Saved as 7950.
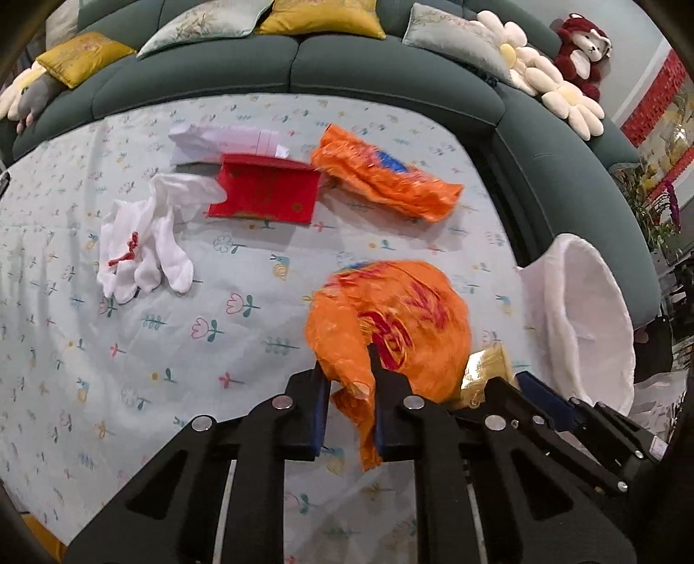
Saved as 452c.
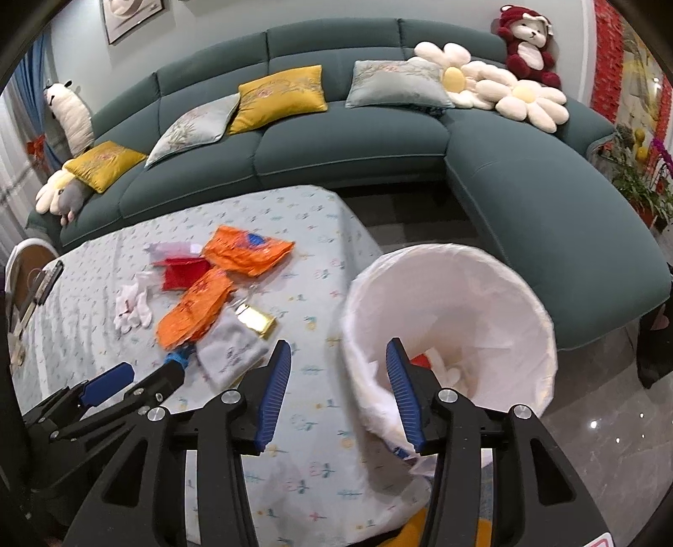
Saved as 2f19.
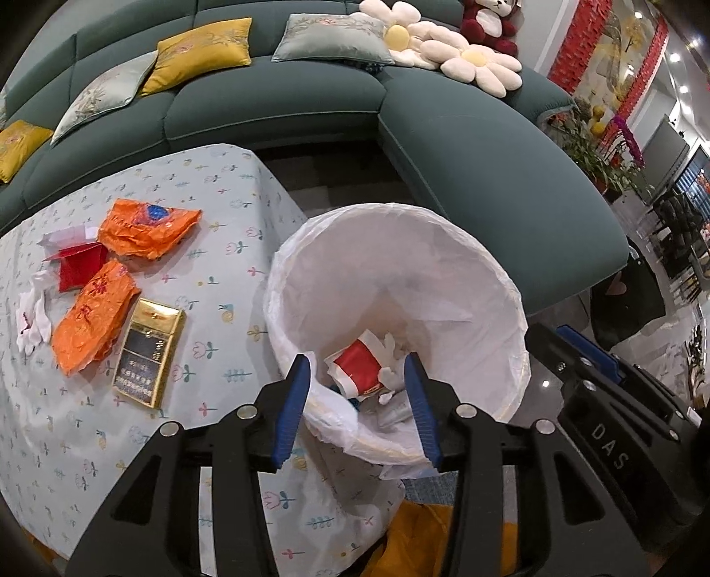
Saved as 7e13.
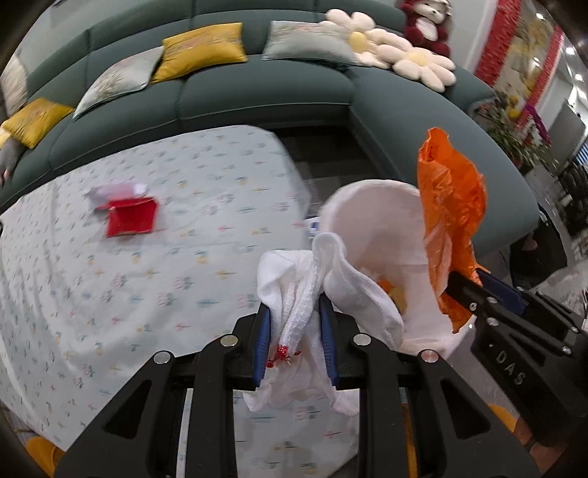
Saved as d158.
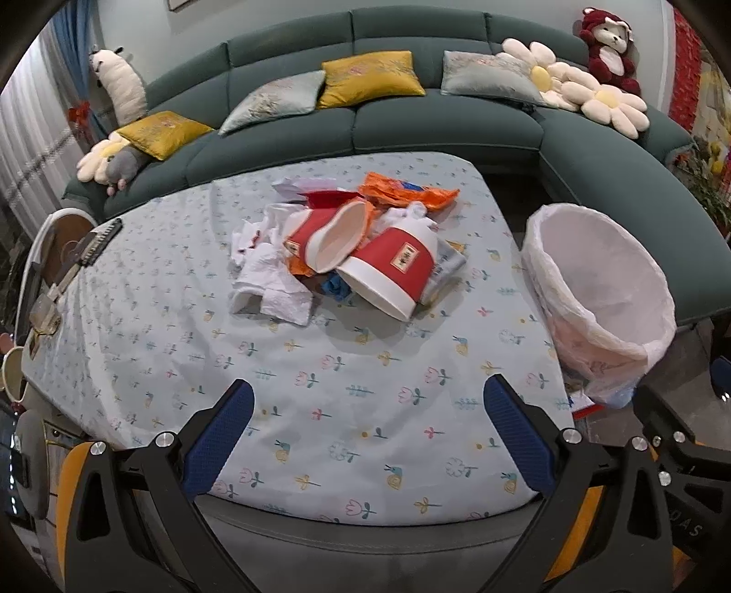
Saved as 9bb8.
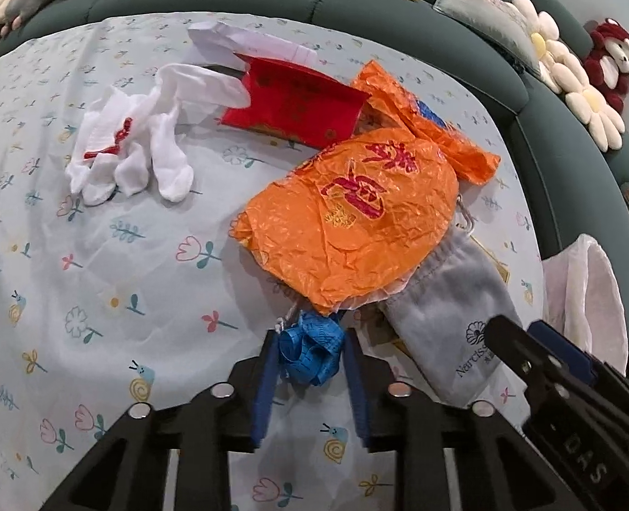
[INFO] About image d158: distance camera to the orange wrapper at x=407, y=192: 38.5cm.
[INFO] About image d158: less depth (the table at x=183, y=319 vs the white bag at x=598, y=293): The table.
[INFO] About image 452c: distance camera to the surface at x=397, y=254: 30.9cm.
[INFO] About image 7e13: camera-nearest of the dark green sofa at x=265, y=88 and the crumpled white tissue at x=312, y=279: The crumpled white tissue.
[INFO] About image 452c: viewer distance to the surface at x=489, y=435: 6.0cm.
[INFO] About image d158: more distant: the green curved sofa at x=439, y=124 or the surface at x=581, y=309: The green curved sofa at x=439, y=124.
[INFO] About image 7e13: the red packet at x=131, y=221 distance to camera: 26.5cm.
